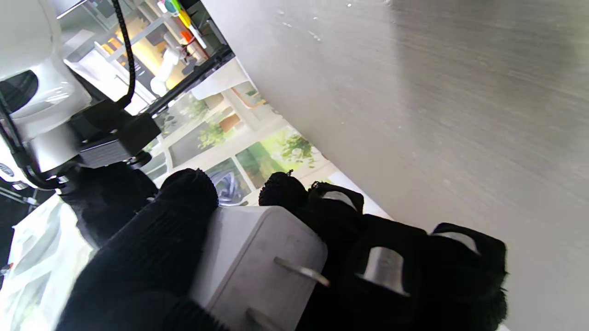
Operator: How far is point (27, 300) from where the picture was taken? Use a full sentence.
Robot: Point (27, 300) has a depth from the camera of 72.0 centimeters.
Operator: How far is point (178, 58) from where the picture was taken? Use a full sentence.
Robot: Point (178, 58) has a depth from the camera of 221.4 centimeters.
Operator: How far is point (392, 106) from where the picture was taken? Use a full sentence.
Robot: Point (392, 106) has a depth from the camera of 24.2 centimeters.
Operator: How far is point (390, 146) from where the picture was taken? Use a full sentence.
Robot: Point (390, 146) has a depth from the camera of 30.0 centimeters.
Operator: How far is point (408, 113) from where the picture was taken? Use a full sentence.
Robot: Point (408, 113) has a depth from the camera of 22.5 centimeters.
